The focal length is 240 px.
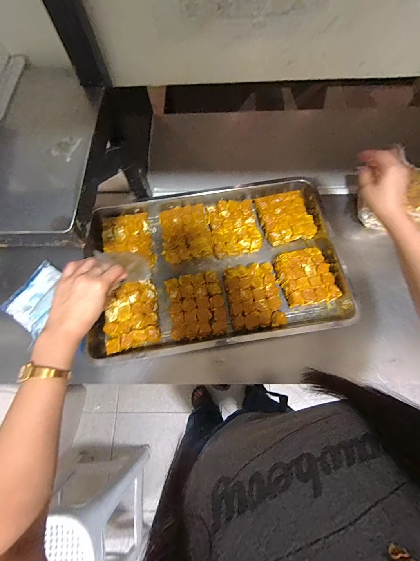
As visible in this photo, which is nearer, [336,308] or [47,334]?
[47,334]

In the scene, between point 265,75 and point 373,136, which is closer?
point 265,75

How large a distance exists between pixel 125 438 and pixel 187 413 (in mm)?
308

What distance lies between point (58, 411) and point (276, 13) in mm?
614

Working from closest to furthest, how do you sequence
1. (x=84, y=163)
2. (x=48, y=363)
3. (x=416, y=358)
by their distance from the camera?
(x=48, y=363)
(x=84, y=163)
(x=416, y=358)

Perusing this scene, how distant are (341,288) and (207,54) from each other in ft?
1.677

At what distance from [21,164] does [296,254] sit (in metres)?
0.578

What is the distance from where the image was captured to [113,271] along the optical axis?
358 mm

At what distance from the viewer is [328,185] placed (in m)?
0.669

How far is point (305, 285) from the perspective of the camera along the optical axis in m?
0.530

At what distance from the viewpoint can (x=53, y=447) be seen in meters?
0.271

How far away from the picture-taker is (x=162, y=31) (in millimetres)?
370

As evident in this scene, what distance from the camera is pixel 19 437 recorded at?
0.241 metres

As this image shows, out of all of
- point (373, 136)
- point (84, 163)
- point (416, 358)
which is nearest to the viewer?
point (84, 163)

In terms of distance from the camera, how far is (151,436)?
1128mm

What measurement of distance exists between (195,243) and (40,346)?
37.1cm

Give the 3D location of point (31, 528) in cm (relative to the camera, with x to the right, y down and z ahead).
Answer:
(-16.7, 23.2, 22.4)

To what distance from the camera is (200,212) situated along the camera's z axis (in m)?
0.603

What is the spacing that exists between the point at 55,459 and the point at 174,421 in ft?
3.304

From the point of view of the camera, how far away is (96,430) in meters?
1.145

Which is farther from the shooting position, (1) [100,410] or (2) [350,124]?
(1) [100,410]

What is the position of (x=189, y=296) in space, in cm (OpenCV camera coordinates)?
(-4.6, 3.5, 53.4)

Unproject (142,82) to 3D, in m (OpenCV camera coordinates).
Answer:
(-0.119, -0.350, 0.422)
